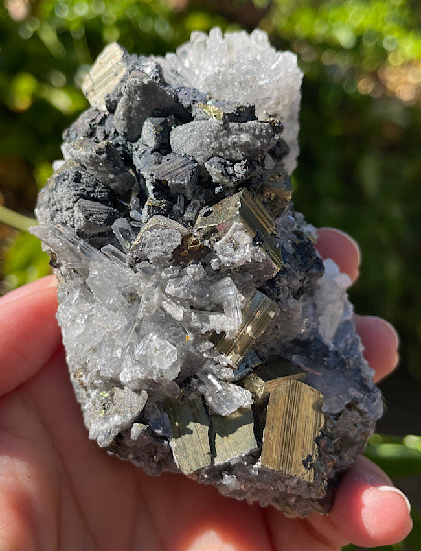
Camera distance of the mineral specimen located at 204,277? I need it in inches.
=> 6.1 in from the camera.
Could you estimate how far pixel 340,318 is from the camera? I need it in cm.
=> Around 17.8 cm.
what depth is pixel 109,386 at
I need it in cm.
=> Somewhere near 16.5 cm.
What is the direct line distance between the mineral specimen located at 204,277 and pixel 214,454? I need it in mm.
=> Best guess: 37 mm.
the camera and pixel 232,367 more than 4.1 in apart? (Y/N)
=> Y
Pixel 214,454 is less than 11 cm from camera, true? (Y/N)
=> N
